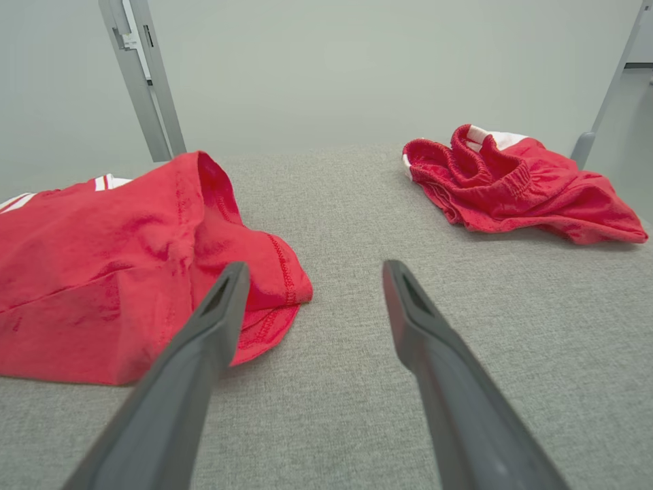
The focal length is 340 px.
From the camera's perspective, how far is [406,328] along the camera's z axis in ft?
0.28

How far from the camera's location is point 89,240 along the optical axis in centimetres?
17.5

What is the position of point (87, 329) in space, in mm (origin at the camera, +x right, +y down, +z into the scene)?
(-126, 44, 166)

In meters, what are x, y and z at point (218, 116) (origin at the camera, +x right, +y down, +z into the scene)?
(-0.223, -0.266, 0.674)

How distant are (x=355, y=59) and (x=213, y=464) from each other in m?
0.70

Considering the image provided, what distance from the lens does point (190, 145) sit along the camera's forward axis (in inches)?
27.44

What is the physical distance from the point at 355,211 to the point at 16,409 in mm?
262

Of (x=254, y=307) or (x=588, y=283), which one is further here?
(x=588, y=283)

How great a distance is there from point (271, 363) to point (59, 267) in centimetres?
12.6

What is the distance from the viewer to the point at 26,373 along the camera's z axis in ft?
0.55

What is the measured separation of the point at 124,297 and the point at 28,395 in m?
0.08

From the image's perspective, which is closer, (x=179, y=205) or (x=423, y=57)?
(x=179, y=205)

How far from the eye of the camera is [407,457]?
15.1 centimetres

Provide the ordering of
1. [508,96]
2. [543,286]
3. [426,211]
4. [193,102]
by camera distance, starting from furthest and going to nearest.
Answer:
[508,96] > [193,102] > [426,211] > [543,286]

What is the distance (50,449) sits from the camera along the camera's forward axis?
5.76 inches

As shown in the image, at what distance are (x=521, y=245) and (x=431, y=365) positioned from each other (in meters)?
0.23

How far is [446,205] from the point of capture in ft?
0.96

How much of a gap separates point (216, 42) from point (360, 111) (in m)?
0.31

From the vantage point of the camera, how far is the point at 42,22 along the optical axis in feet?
1.73

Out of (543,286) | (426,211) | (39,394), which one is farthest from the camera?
(426,211)

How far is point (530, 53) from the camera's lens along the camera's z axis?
714 mm

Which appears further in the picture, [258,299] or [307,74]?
[307,74]

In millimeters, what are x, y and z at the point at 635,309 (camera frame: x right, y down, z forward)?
(197, 41, 221)
